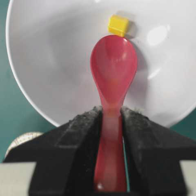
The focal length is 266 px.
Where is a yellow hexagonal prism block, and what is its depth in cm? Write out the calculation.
Pixel: (118, 24)
Edge pixels: (108, 22), (127, 29)
Size in pixels = √((127 - 108)² + (29 - 22)²) = 20 px
Physical size ≈ 1.7 cm
Distance = focal length × physical size / size in pixels = 266 × 1.7 / 20 = 22.6 cm
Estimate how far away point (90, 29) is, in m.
0.231
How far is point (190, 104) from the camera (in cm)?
17.7
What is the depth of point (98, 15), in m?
0.230
